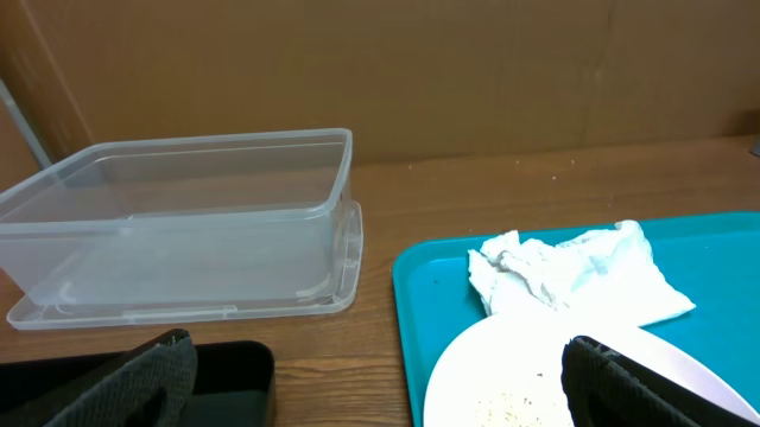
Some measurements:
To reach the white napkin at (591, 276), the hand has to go right.
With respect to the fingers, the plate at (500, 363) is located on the right.
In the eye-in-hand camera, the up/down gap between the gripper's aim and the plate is 13.4 centimeters down.
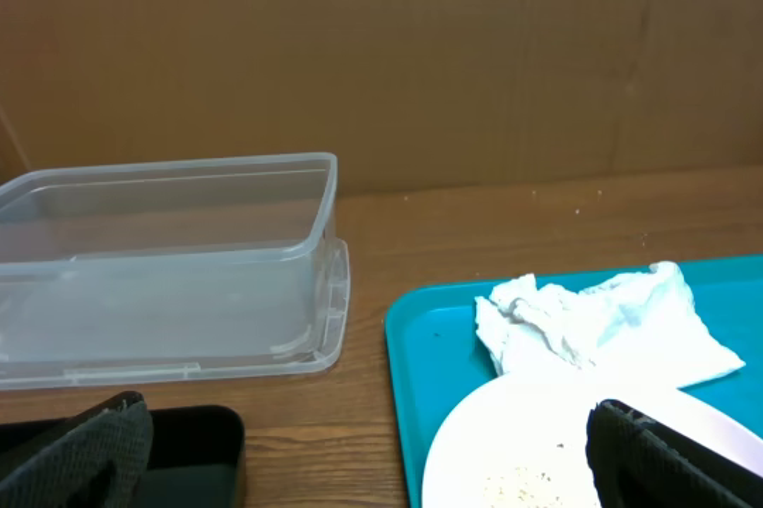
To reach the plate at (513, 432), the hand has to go right.
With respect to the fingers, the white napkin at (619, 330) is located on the right.
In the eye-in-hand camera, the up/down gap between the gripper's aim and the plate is 13.4 centimeters down.
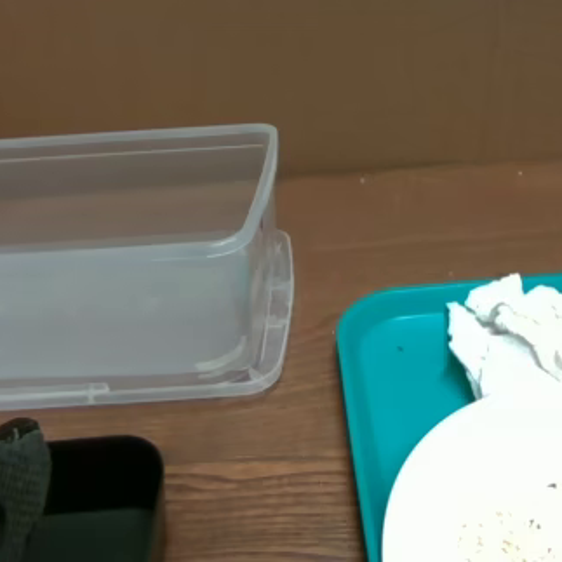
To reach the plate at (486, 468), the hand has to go right.
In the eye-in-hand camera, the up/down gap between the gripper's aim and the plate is 13.4 centimeters down.
